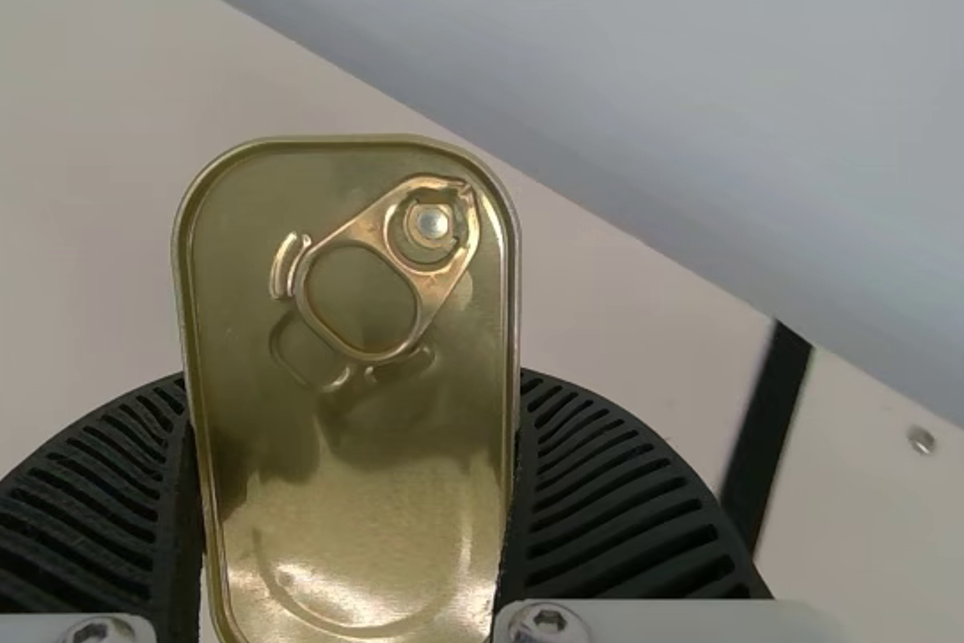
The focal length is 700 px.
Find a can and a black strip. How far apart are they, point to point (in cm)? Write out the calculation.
Can: at (347, 267), depth ~ 10.0 cm
Black strip: at (760, 443), depth ~ 32.8 cm
Gap across the image ~ 18.1 cm
Depth gap = 32.8 - 10.0 = 22.8 cm
Total distance = sqrt(gap across the image**2 + depth gap**2) = sqrt(18.1**2 + 22.8**2) = 29.1 cm
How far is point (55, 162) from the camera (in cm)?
31.2
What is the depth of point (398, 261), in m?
0.10
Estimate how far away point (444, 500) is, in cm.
10.6
